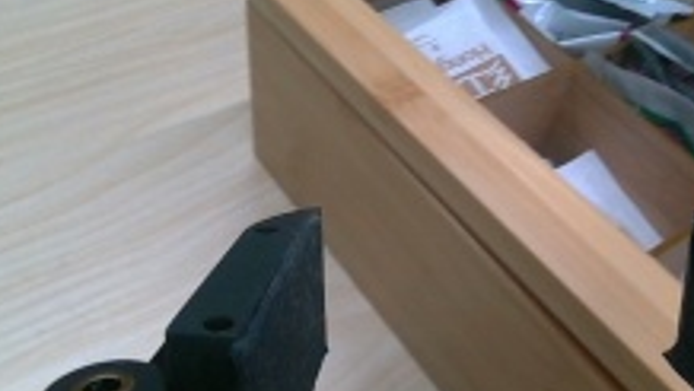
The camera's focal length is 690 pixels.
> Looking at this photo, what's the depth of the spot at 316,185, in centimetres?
Roughly 24.9 cm from the viewpoint.
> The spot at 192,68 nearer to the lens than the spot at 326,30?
No.
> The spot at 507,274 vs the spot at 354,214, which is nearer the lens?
Should be the spot at 507,274.
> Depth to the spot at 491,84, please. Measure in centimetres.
Its depth is about 23.2 cm.
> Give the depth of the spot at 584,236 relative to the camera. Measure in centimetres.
Maybe 15.7 cm.
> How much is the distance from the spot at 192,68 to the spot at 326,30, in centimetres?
Roughly 13.3 cm.
